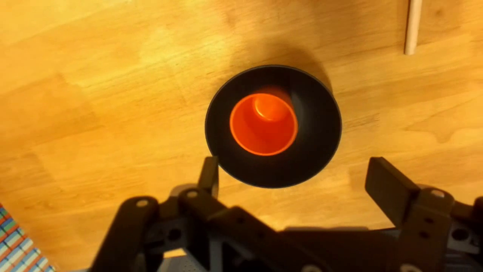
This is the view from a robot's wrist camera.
Based on the image, is the bowl at pixel 315,151 more than 40 cm across?
=> nope
Using the wrist camera's axes, express the position of the bowl at pixel 315,151 relative to the empty cup at pixel 263,130 as left/right, up/down and forward/back distances.
=> right by 7.2 cm, down by 2.9 cm, back by 0.2 cm
